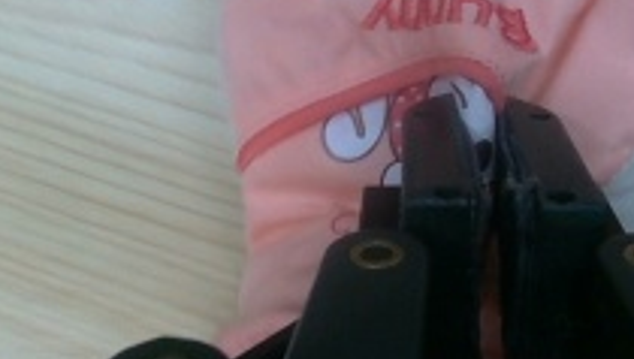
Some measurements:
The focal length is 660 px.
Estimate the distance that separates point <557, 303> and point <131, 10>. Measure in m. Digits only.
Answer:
0.115
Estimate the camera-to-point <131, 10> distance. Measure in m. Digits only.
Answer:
0.152
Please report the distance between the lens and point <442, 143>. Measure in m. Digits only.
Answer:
0.092
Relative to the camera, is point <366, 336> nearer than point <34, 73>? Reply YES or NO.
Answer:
YES
